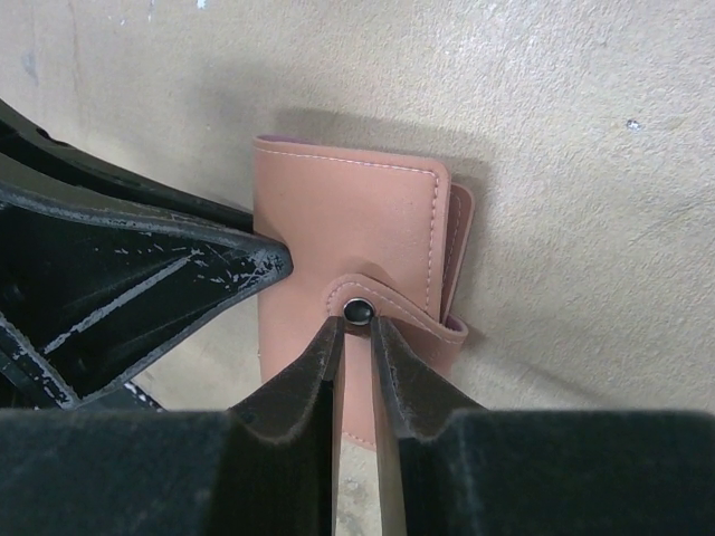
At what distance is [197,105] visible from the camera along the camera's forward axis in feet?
0.645

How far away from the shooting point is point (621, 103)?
4.37 inches

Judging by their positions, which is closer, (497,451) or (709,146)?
(497,451)

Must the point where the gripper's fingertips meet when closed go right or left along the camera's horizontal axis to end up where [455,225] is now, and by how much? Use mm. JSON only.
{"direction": "right", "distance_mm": 29}

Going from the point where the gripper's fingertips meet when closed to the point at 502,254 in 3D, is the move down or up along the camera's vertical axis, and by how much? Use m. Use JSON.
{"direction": "up", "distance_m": 0.022}

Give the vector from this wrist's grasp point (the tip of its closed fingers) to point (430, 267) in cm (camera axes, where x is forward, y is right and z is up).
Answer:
(-0.9, 2.1, 1.8)

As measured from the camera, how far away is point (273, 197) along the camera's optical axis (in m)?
0.162

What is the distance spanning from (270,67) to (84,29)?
120 mm

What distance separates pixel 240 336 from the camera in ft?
0.752

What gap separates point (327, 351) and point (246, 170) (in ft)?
0.343

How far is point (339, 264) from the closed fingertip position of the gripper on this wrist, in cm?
2.2

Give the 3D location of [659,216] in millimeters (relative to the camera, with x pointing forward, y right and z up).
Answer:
(113, 71, 12)

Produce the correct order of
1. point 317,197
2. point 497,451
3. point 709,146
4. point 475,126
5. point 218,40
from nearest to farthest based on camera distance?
point 497,451
point 709,146
point 475,126
point 317,197
point 218,40

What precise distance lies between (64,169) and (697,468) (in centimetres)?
16.3

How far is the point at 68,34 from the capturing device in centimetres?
23.5

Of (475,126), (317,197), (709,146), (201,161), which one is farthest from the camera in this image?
(201,161)

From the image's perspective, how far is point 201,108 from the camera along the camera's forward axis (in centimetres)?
19.5

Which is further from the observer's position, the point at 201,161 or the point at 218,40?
the point at 201,161

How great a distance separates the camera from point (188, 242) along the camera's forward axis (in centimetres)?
15.0

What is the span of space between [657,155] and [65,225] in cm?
15.0

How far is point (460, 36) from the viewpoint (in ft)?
0.420

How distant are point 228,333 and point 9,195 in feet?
0.433

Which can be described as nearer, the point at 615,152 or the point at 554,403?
the point at 615,152

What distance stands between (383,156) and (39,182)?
0.293 feet

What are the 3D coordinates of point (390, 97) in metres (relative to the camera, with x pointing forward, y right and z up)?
(0.145, 0.010, 0.051)

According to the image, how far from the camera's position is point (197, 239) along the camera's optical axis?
150 mm

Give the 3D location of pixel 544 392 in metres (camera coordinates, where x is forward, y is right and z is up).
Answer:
(0.144, 0.056, -0.038)
